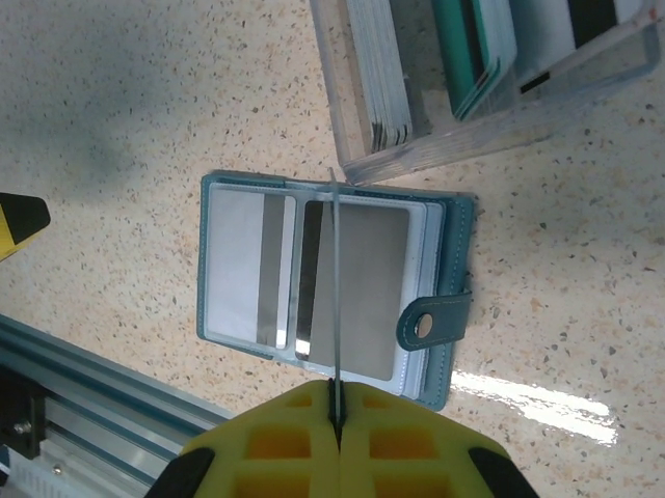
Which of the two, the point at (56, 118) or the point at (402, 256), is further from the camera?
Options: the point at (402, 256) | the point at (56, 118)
the point at (56, 118)
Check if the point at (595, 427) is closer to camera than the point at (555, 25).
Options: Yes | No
No
